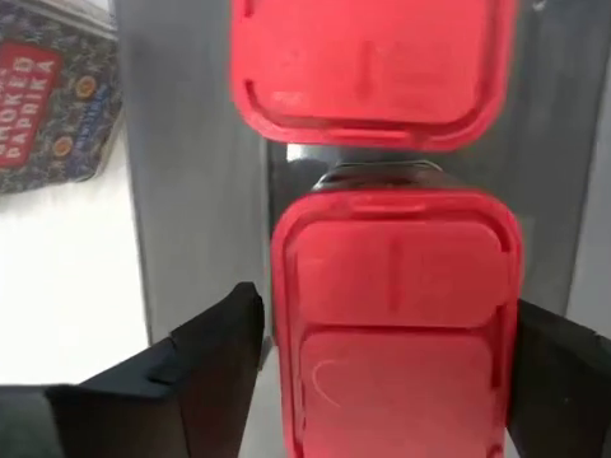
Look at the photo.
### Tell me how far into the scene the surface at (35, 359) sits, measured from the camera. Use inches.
The surface at (35, 359) has a depth from the camera of 6.4 inches.

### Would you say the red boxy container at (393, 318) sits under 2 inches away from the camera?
No.

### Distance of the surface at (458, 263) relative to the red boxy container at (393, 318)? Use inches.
Going straight from the red boxy container at (393, 318) to the surface at (458, 263) covers 0.6 inches.

